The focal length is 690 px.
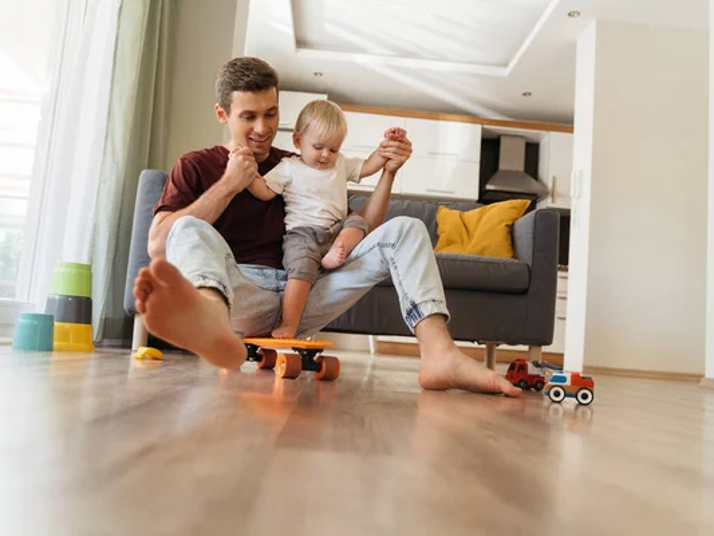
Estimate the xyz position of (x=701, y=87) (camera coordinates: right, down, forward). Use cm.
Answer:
(226, -118, 446)

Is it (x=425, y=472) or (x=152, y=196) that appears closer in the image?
(x=425, y=472)

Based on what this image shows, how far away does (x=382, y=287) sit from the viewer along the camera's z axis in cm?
311

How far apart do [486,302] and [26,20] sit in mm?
2179

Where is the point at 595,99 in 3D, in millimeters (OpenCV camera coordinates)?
(1558, -1099, 4447)

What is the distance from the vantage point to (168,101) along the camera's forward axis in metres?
3.20

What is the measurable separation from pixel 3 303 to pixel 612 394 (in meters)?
2.04

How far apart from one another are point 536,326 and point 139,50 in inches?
82.5

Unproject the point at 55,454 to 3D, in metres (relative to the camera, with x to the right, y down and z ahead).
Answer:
(-0.21, 0.13, 0.49)

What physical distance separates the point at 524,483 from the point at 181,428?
34cm

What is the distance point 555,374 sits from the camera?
1.54m

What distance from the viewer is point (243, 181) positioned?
1649 millimetres

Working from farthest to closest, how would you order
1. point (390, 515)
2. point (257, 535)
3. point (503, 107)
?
point (503, 107) → point (390, 515) → point (257, 535)

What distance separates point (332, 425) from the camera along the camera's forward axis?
0.78 metres

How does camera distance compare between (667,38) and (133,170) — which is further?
(667,38)

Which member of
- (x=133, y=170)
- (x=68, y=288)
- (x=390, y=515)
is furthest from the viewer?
(x=133, y=170)

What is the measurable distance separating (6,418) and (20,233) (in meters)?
1.98

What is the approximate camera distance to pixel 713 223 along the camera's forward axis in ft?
10.7

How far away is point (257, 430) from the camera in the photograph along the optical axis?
0.69m

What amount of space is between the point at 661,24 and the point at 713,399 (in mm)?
3214

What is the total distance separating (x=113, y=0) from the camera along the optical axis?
2.83 metres

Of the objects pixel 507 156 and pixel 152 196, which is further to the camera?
pixel 507 156

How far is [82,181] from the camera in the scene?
2659mm
